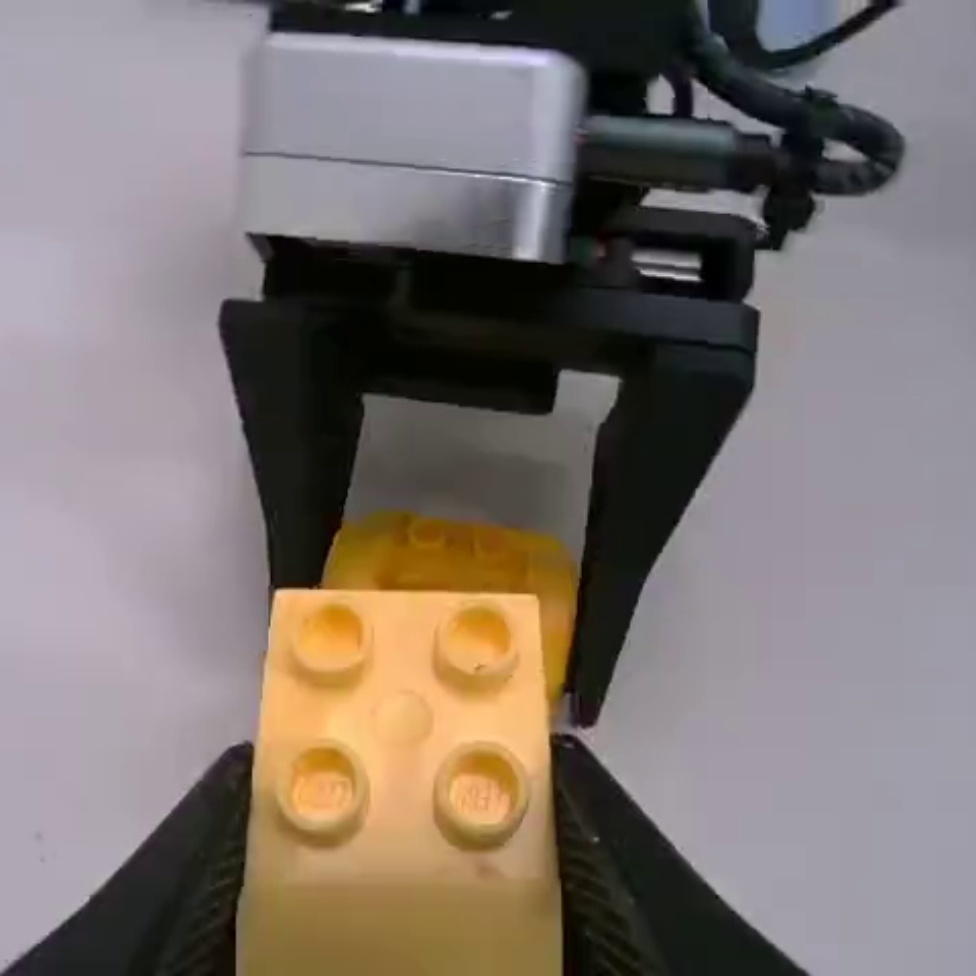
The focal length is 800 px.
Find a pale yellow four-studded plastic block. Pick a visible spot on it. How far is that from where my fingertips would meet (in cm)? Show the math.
Where the fingertips would meet: pixel (403, 783), depth ≈ 9.5 cm
Pale yellow four-studded plastic block: pixel (403, 702), depth ≈ 8.7 cm
Ahead = object depth - fingertip depth = 8.7 - 9.5 = -0.8 cm
Right of the fingertips ≈ 0.0 cm
Down from the fingertips ≈ -1.2 cm
Total distance = √(ahead² + right² + down²) = √((-0.8)² + 0.0² + (-1.2)²) = 1.4 cm
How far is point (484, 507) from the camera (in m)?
0.226
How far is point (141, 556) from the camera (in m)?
0.212
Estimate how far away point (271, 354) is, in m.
0.156
